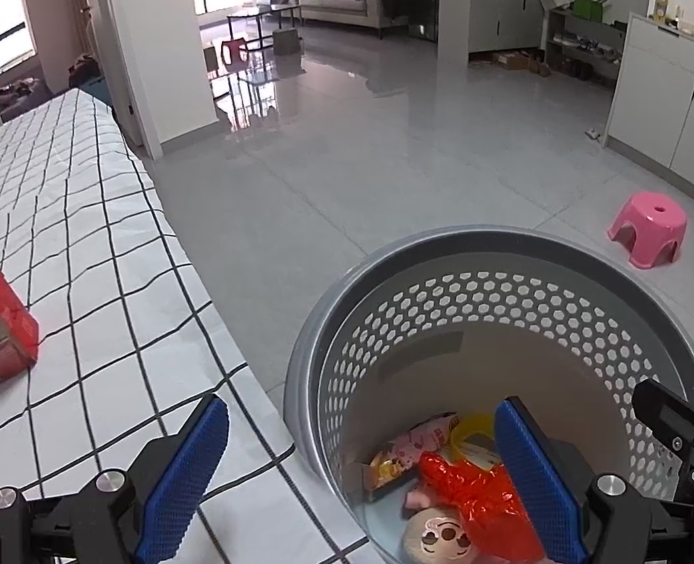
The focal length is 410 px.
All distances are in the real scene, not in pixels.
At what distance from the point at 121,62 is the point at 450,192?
1795 mm

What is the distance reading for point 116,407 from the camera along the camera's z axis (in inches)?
6.71

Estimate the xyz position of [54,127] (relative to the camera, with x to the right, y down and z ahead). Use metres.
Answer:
(-0.502, -0.267, 0.532)

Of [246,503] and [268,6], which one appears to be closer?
[246,503]

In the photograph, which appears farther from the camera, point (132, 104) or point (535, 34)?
point (535, 34)

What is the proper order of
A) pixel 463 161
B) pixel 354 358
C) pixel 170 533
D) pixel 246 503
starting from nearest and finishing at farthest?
pixel 170 533, pixel 246 503, pixel 354 358, pixel 463 161

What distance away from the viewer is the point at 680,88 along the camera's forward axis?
1.335 m

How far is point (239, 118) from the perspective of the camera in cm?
235.1

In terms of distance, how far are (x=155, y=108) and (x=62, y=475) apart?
2245mm

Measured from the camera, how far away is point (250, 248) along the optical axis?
1.421 metres

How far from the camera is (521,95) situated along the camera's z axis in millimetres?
2498

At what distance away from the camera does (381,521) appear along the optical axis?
36.5cm

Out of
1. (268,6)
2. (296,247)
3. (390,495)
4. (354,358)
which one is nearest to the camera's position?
(354,358)

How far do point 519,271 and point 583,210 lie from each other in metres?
1.511

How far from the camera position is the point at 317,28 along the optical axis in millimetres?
4450

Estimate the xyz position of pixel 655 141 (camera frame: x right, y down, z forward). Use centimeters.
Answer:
(162.3, -76.2, 161.6)

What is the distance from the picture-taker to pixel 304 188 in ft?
5.534

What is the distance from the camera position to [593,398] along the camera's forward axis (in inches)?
11.28

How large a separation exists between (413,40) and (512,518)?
4464 millimetres

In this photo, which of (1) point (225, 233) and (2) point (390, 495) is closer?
(2) point (390, 495)

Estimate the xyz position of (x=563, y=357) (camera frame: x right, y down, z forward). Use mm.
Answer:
(185, 64, 311)

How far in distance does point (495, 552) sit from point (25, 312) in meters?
0.385

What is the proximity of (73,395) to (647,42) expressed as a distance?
2.374 metres
